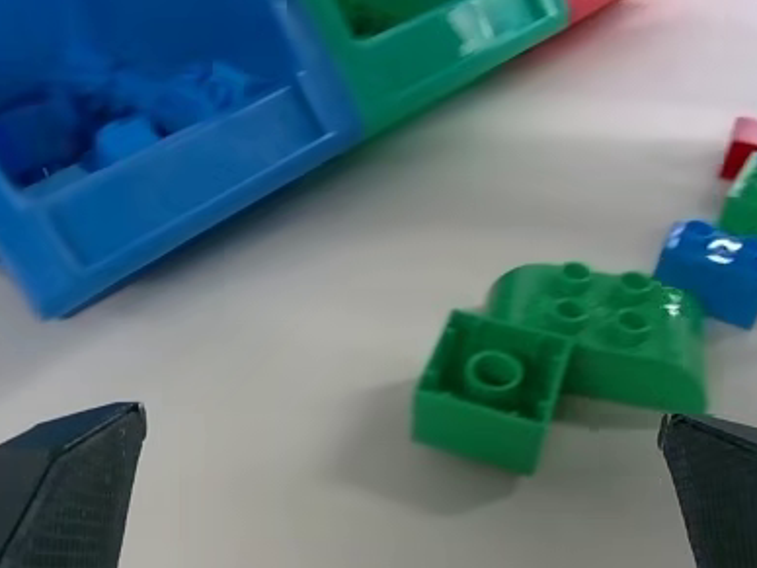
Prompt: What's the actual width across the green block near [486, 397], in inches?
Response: ~1.2 inches

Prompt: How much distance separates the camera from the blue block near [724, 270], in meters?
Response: ~0.220 meters

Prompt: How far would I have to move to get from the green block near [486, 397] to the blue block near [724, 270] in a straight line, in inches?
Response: ~3.6 inches

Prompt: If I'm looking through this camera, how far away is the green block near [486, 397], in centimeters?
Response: ~18.2 centimeters

